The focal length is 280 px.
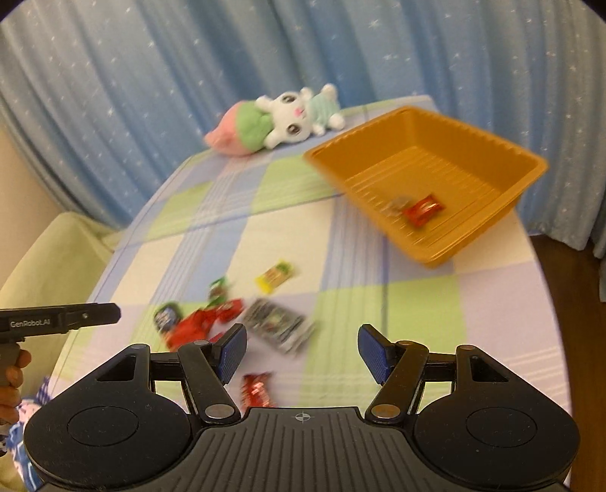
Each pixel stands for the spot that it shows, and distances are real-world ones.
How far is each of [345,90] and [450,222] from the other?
640 mm

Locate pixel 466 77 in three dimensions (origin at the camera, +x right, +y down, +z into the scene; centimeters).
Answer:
(48.5, -54.5, 59.8)

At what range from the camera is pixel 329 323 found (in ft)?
0.920

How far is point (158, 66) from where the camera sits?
0.671 metres

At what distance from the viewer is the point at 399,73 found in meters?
0.601

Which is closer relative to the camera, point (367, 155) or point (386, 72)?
point (367, 155)

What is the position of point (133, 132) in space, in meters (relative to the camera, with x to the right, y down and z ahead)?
(-0.653, -0.503, 0.880)

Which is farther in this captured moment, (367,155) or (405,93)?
(405,93)

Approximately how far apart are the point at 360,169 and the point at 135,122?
0.917 meters

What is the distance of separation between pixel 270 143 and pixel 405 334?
1.727 ft

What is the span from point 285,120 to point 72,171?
121.2cm

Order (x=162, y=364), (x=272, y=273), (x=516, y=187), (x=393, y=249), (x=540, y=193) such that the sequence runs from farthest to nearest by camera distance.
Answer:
(x=540, y=193), (x=272, y=273), (x=393, y=249), (x=516, y=187), (x=162, y=364)

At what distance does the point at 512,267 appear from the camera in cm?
23.2

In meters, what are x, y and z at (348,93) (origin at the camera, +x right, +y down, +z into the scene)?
(0.139, -0.507, 0.738)

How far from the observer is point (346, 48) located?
2.055ft

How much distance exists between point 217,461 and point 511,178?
0.378m

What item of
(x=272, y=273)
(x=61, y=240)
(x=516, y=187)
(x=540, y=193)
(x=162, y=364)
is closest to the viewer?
(x=162, y=364)

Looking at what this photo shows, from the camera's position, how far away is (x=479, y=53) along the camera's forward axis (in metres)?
0.521

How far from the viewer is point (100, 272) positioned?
1.217 metres

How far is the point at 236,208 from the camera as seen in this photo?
1.649 ft

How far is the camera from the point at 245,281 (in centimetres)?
36.7

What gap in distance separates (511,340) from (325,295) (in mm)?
197
